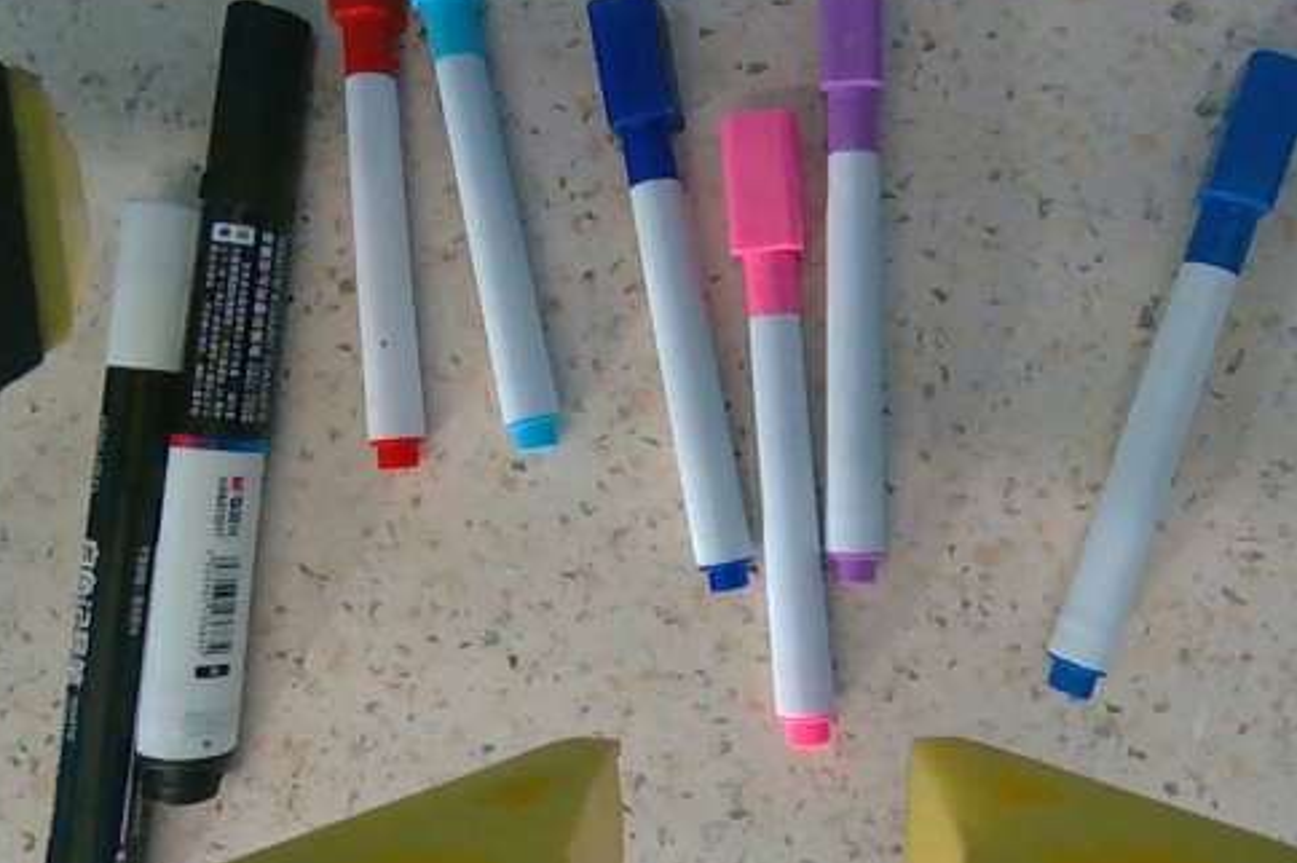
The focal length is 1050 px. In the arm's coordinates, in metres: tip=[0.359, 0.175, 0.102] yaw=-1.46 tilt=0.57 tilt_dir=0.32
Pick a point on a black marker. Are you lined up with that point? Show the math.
Black marker: at (202, 572)
Spot straight below the gripper: (825, 656)
Offset right in the picture ≈ -0.110 m
Offset up in the picture ≈ 0.014 m
Picture right, in the arm's axes = (cos(yaw), sin(yaw)) = (cos(-1.46), sin(-1.46)) = (0.111, -0.994)
Picture up, in the arm's axes = (-sin(yaw), cos(yaw)) = (0.994, 0.111)
Move = offset right · picture right + offset up · picture up = -0.110 · (0.111, -0.994) + 0.014 · (0.994, 0.111) = (0.002, 0.111) m
New position = tip + move = (0.359, 0.175) + (0.002, 0.111) = (0.361, 0.286) m
Length of the move = √(0.002² + 0.111²) = 0.111 m
Lined up (within 0.02 m)? 0.111 ≥ 0.02, so no
